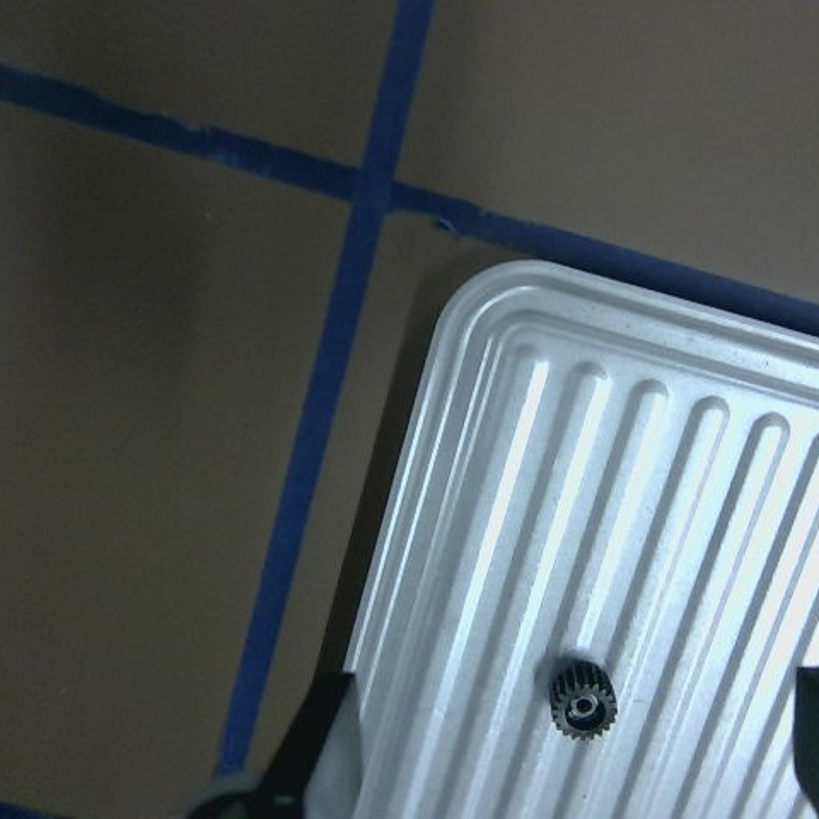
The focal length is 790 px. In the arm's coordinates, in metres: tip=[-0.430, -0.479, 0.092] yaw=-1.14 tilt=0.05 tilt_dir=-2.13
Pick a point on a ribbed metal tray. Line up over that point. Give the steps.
Ribbed metal tray: at (693, 499)
Spot straight below the gripper: (542, 542)
Gap right in the image ≈ 0.048 m
Gap up in the image ≈ 0.013 m
Image right, in the arm's axes = (cos(yaw), sin(yaw)) = (cos(-1.14), sin(-1.14)) = (0.418, -0.909)
Image up, in the arm's axes = (-sin(yaw), cos(yaw)) = (0.909, 0.418)
Move = gap right × image right + gap up × image up = 0.048 × (0.418, -0.909) + 0.013 × (0.909, 0.418) = (0.032, -0.038) m
Goal = tip + move = (-0.430, -0.479) + (0.032, -0.038) = (-0.398, -0.517) m
Length of the move = √(0.032² + (-0.038)²) = 0.050 m
Lined up already (within 0.02 m)? 0.050 ≥ 0.02, so no
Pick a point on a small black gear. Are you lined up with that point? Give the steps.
Small black gear: at (584, 698)
Spot straight below the gripper: (542, 542)
Gap right in the image ≈ 0.012 m
Gap up in the image ≈ -0.051 m
Image right, in the arm's axes = (cos(yaw), sin(yaw)) = (cos(-1.14), sin(-1.14)) = (0.418, -0.909)
Image up, in the arm's axes = (-sin(yaw), cos(yaw)) = (0.909, 0.418)
Move = gap right × image right + gap up × image up = 0.012 × (0.418, -0.909) + (-0.051) × (0.909, 0.418) = (-0.041, -0.032) m
Goal = tip + move = (-0.430, -0.479) + (-0.041, -0.032) = (-0.471, -0.511) m
Length of the move = √((-0.041)² + (-0.032)²) = 0.052 m
Lined up (within 0.02 m)? 0.052 ≥ 0.02, so no
